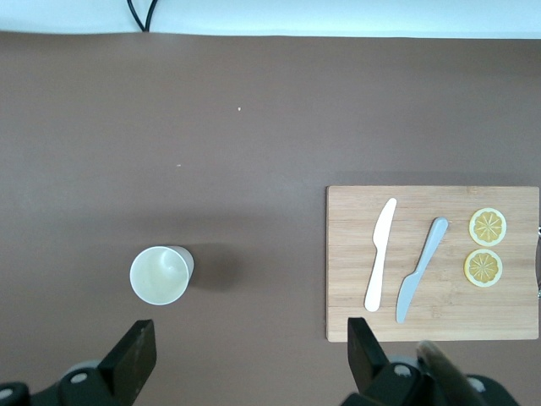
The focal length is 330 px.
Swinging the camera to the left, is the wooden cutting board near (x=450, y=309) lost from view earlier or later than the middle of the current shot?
earlier
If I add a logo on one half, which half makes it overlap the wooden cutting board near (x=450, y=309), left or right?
right
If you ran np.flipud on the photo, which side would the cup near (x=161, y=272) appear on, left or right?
left
